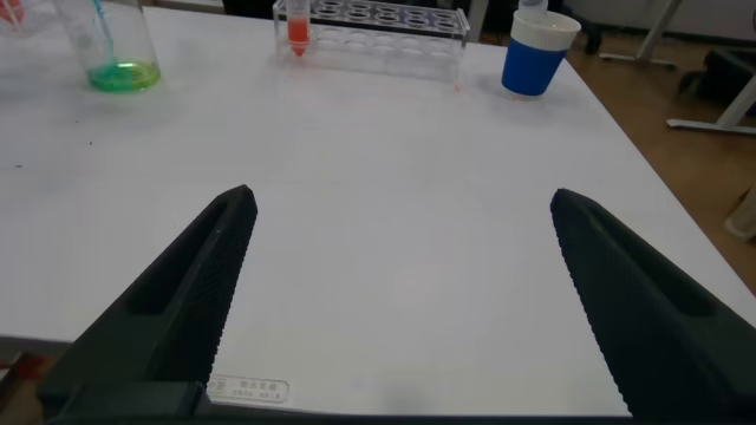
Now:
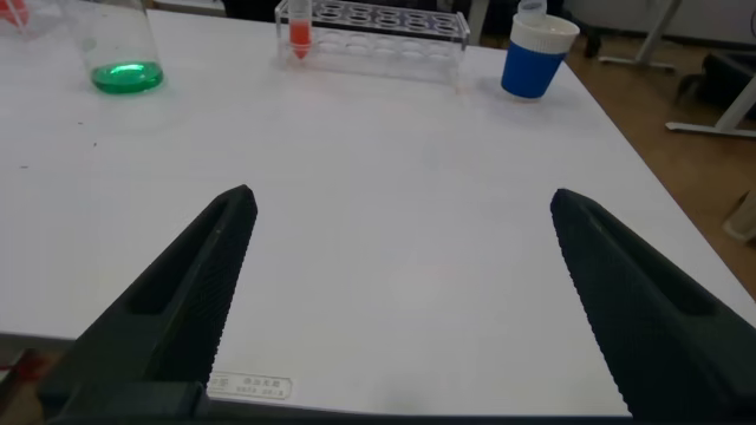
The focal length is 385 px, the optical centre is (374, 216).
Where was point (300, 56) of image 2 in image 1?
[298, 53]
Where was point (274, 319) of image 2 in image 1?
[271, 320]
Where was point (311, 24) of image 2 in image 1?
[309, 21]
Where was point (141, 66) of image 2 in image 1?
[137, 65]
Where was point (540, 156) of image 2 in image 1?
[541, 154]
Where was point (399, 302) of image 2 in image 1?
[398, 303]
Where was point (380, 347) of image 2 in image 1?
[379, 349]
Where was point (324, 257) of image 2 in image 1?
[322, 258]
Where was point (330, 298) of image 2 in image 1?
[328, 299]
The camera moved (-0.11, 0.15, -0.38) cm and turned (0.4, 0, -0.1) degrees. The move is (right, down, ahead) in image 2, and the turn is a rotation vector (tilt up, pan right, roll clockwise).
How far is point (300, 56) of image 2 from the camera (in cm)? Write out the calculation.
In image 1: (298, 53)
Lens distortion: small
Without the rotation = (298, 53) rotated by (-0.4, 0, 0.1) degrees = (299, 56)
Shift in x = 299 - 300 = -1 px, too small to triangulate
Estimated depth ≈ 51.0 cm
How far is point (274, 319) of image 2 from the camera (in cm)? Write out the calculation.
In image 1: (271, 320)
Lens distortion: small
Without the rotation = (271, 320) rotated by (-0.4, 0, 0.1) degrees = (271, 323)
Shift in y = 323 - 319 = 4 px, too small to triangulate
Estimated depth ≈ 24.5 cm
